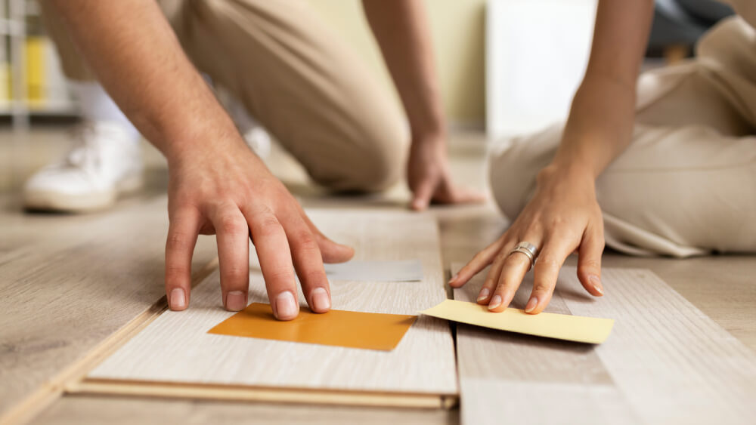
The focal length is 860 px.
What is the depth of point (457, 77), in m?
3.280
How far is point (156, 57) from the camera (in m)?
0.733
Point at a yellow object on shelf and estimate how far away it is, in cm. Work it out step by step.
Pixel: (35, 70)
Edge pixels: (35, 36), (36, 106)
Size in pixels = √((36 − 35)² + (106 − 36)²) = 70 px
Actual size ≈ 25.1 cm
Depth = focal length × actual size / size in pixels = 860 × 25.1 / 70 = 308.4 cm
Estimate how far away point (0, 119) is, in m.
3.080
